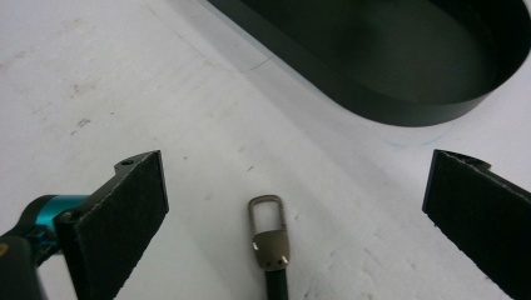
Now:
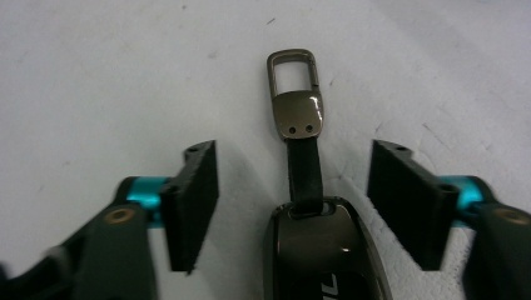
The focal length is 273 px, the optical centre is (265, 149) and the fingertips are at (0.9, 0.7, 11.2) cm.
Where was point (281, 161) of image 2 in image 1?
[263, 286]
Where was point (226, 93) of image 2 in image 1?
[218, 229]
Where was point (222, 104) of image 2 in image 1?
[215, 238]
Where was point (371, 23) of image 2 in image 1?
[323, 168]
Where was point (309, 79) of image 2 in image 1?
[279, 219]
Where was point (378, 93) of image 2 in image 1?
[331, 224]
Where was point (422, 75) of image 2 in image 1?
[362, 209]
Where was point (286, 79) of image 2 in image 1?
[262, 217]
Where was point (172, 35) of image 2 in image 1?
[176, 182]
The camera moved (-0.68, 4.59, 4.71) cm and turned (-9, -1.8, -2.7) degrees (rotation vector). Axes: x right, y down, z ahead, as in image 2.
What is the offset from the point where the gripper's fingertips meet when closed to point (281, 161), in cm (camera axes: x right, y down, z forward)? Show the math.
Same point in image 1: (263, 286)
Lens distortion: small
With the camera's turn undone = (263, 286) rotated by (9, 1.8, 2.7) degrees = (266, 236)
Parallax in y = 236 - 161 = 75 px
Pixels from centre = 236 - 149 = 87 px
Depth = (focal length × move down - pixels from centre × move ahead) / parallax = (273 × 4.59 - 87 × 4.71) / 75 = (1253.07 - 409.77) / 75 = 843.3 / 75 = 11.2 cm
Right of the camera = (x - centre x) × depth / focal length = (281 - 265) × 11.2 / 273 = 0.7 cm
Down from the camera = (y - centre y) × depth / focal length = (161 - 149) × 11.2 / 273 = 0.5 cm
Offset = (right, down, depth) - fingertips = (0.7, 0.5, 11.2) - (0.9, 0.7, 11.2) = (-0.2, -0.2, 0.0) cm
Would closing now pinch that exact spot? yes
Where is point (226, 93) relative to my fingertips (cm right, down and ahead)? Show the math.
Same point in image 1: (218, 229)
Lens distortion: small
With the camera's turn undone = (218, 229) rotated by (9, 1.8, 2.7) degrees = (226, 182)
Parallax in y = 182 - 93 = 89 px
Pixels from centre = 182 - 149 = 33 px
Depth = (focal length × move down - pixels from centre × move ahead) / parallax = (273 × 4.59 - 33 × 4.71) / 89 = (1253.07 - 155.43) / 89 = 1097.64 / 89 = 12.3 cm
Right of the camera = (x - centre x) × depth / focal length = (226 - 265) × 12.3 / 273 = -1.8 cm
Down from the camera = (y - centre y) × depth / focal length = (93 - 149) × 12.3 / 273 = -2.5 cm
Offset = (right, down, depth) - fingertips = (-1.8, -2.5, 12.3) - (0.9, 0.7, 11.2) = (-2.7, -3.2, 1.1) cm
Would closing now pinch that exact spot? no
